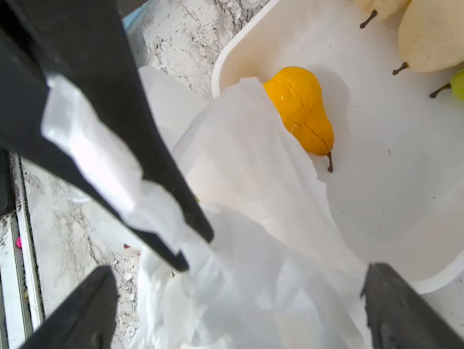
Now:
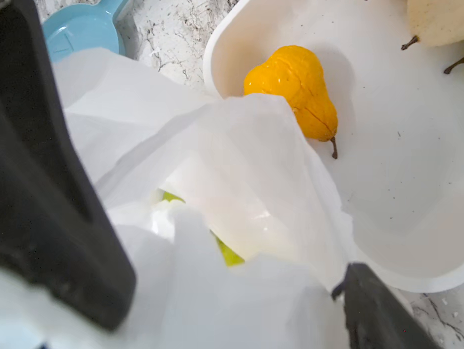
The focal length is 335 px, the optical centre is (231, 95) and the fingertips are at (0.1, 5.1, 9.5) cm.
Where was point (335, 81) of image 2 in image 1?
[331, 100]
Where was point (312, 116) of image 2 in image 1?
[311, 132]
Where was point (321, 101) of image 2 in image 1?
[319, 118]
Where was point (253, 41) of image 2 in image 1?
[258, 60]
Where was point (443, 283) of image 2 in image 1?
[426, 286]
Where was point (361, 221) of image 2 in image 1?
[352, 230]
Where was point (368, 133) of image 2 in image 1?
[361, 149]
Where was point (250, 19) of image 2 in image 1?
[256, 40]
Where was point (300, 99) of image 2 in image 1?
[301, 116]
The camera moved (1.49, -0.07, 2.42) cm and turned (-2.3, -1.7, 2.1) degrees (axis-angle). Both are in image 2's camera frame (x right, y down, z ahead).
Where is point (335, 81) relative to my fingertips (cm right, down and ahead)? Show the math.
In image 1: (331, 100)
Lens distortion: small
Without the rotation = (331, 100) rotated by (2.3, 1.7, -2.1) degrees = (342, 83)
Shift in x = 342 - 335 = 7 px, too small to triangulate
Depth ≈ 32.6 cm
Right of the camera = (x - centre x) × depth / focal length = (335 - 231) × 32.6 / 335 = 10.1 cm
Down from the camera = (y - centre y) × depth / focal length = (81 - 95) × 32.6 / 335 = -1.4 cm
Offset = (right, down, depth) - fingertips = (10.1, -1.4, 32.6) - (0.1, 5.1, 9.5) = (10.0, -6.5, 23.1) cm
Is that point where the fingertips would close? no
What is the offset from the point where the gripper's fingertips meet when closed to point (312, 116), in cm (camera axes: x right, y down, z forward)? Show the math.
In image 1: (311, 132)
Lens distortion: small
Without the rotation = (311, 132) rotated by (2.3, 1.7, -2.1) degrees = (322, 116)
Shift in x = 322 - 312 = 10 px
Pixels from centre = 322 - 231 = 91 px
Depth = (focal length × move right - pixels from centre × move ahead) / shift = (335 × 1.49 - 91 × 2.42) / 10 = (499.15 - 220.22) / 10 = 278.93 / 10 = 27.9 cm
Right of the camera ≈ 6.7 cm
Down from the camera ≈ 1.6 cm
Offset = (right, down, depth) - fingertips = (6.7, 1.6, 27.9) - (0.1, 5.1, 9.5) = (6.6, -3.5, 18.4) cm
Is that point where the fingertips would close? no
